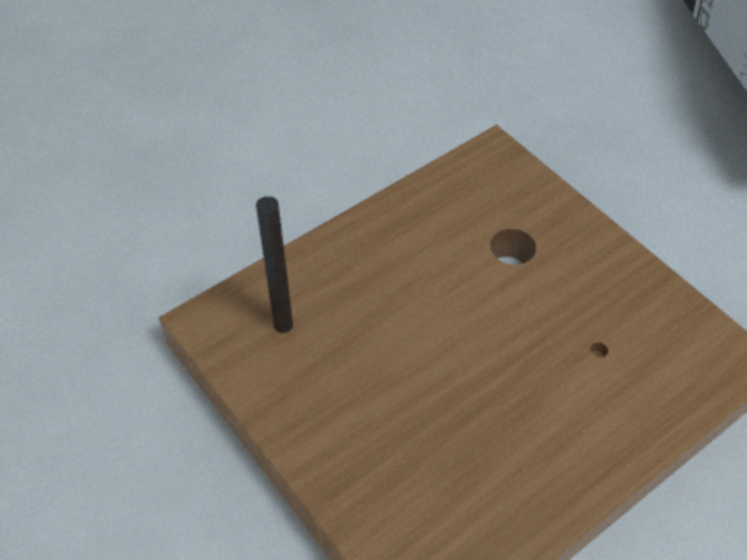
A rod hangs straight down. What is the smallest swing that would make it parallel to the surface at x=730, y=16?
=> 0 deg
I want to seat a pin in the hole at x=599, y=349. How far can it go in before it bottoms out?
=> 5mm
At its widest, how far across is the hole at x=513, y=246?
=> 14mm
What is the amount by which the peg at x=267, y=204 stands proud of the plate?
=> 53mm
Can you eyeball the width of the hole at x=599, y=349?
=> 5mm
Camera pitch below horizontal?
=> 53 deg
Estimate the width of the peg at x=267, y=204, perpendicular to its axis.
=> 6mm
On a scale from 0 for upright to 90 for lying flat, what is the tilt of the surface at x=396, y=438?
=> 90 deg
